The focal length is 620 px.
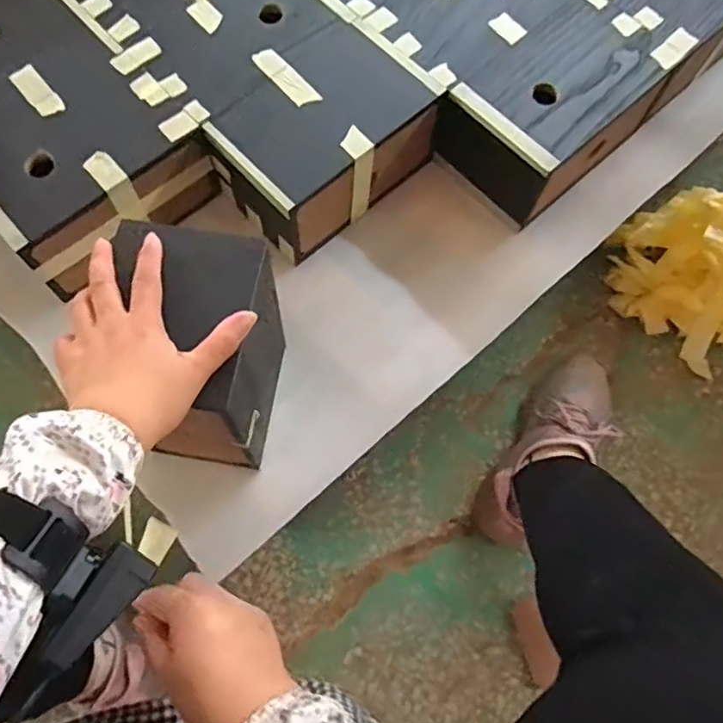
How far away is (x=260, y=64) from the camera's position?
637mm

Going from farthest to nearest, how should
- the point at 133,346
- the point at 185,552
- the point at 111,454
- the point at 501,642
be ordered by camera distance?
1. the point at 501,642
2. the point at 185,552
3. the point at 133,346
4. the point at 111,454

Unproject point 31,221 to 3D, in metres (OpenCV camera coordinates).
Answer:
(-0.310, -0.131, 0.565)

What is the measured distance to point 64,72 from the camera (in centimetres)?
62.9

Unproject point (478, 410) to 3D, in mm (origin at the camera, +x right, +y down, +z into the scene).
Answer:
(148, 62, 788)

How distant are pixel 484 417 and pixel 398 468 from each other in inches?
5.12

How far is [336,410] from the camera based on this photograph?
62.9 cm

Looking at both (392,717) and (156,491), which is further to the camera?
(392,717)

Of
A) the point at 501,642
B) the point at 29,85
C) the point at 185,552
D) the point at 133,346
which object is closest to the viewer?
the point at 133,346

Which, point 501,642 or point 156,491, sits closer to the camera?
point 156,491

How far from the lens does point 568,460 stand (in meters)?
0.63

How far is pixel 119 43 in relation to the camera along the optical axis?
643mm

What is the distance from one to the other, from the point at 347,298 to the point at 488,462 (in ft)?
0.88

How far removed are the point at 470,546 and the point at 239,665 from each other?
0.43 meters

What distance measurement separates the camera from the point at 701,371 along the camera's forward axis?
2.664 ft

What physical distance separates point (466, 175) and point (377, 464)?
359mm

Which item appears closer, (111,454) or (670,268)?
(111,454)

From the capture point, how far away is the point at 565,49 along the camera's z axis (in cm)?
65.4

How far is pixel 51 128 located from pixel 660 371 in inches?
30.57

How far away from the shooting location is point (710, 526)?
76.1cm

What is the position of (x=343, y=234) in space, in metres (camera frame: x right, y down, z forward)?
(-0.021, -0.146, 0.710)

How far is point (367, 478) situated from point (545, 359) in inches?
11.02

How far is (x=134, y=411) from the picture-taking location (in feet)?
1.21
